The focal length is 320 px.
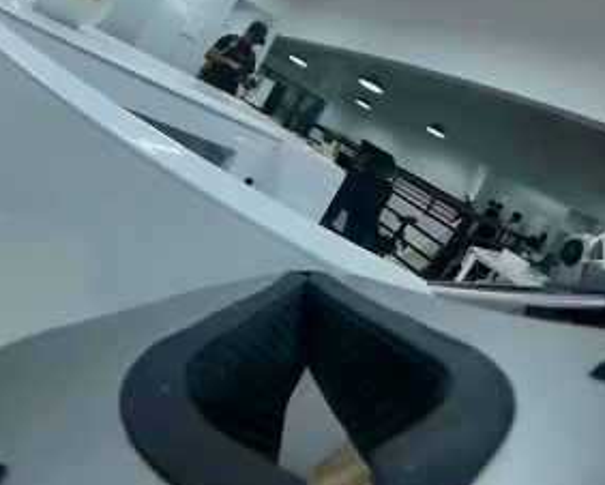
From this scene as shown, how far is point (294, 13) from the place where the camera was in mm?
4417

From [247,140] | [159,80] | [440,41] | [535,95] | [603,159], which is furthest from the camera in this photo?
[603,159]

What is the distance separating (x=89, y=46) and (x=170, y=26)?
5.242 m

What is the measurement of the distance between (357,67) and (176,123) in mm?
5146

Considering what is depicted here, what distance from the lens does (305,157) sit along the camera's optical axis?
353 millimetres

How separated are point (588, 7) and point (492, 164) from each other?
8.651 ft

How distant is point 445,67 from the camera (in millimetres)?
2890

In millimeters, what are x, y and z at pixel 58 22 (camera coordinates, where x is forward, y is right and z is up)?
(212, -236, 184)

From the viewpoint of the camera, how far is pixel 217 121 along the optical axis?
29.8 centimetres

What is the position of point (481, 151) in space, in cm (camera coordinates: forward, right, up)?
(432.1, 266.6, 119.0)

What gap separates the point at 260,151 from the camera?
34.6cm

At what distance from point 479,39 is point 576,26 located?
97.1 centimetres

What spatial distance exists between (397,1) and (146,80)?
13.895ft

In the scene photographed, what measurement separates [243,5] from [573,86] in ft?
16.270

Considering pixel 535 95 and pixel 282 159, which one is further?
pixel 535 95

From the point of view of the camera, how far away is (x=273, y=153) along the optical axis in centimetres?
35.2

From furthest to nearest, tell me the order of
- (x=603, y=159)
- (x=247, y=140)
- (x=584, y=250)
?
1. (x=603, y=159)
2. (x=247, y=140)
3. (x=584, y=250)

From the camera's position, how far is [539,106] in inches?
93.61

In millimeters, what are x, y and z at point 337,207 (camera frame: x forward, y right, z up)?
(2339, 253, 245)

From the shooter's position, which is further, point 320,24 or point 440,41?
point 320,24

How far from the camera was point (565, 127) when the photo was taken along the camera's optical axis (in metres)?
3.684

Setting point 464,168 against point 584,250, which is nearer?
point 584,250

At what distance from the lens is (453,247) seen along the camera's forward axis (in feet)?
9.607
